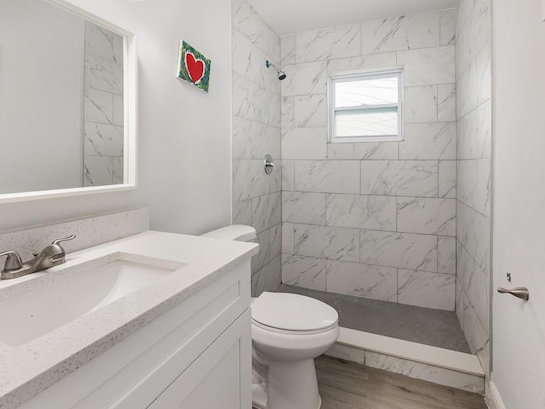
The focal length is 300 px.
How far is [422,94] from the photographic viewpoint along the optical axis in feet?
8.05

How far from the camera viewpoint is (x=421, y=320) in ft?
7.58

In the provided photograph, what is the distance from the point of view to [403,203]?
8.43 feet

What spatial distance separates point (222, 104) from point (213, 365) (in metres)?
1.63

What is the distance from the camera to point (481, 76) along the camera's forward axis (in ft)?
5.32

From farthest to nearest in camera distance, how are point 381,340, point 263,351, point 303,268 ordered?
point 303,268 → point 381,340 → point 263,351

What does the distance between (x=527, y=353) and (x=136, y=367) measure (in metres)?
1.26

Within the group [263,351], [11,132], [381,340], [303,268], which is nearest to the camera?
[11,132]

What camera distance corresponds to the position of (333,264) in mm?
2848

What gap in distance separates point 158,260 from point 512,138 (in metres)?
1.43

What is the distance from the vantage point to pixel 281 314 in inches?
62.2

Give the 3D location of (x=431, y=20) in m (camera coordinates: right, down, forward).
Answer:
(1.31, -1.52, 2.39)

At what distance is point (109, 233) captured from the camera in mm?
1239

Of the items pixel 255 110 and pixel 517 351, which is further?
pixel 255 110

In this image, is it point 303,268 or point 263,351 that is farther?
point 303,268

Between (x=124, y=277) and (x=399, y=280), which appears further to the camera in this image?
(x=399, y=280)

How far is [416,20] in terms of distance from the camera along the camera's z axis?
243cm

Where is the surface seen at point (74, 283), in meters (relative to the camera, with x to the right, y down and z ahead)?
(-0.61, 0.24, 0.97)

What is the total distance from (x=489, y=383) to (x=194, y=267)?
5.60 feet

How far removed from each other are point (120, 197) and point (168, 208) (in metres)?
0.31

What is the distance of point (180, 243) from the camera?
118 cm

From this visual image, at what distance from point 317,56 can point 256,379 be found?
2.67 metres

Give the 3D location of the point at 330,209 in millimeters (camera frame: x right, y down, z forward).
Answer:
(560, 48, 2841)
